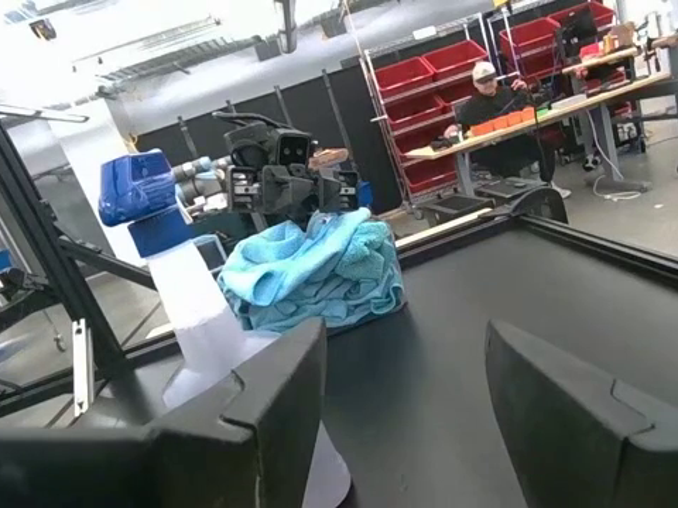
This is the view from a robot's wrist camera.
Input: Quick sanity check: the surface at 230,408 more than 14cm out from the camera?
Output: No.
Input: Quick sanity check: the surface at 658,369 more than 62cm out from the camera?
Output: No.
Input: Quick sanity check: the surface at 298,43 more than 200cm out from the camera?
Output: Yes.
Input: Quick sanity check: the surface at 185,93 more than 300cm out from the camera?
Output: Yes.
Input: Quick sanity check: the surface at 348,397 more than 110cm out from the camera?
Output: No.
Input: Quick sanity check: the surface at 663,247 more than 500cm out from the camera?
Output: No.
